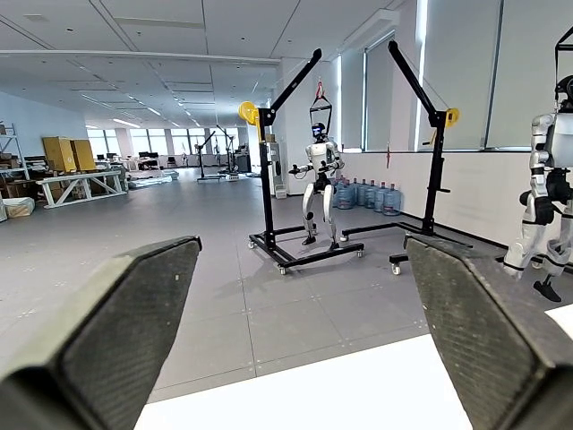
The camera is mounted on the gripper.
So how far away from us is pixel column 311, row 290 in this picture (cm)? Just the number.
208.0

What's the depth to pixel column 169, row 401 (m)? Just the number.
0.329

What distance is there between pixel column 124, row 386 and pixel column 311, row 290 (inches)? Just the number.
81.4

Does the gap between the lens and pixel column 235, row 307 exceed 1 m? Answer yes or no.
yes

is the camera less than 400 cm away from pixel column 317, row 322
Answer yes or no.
yes

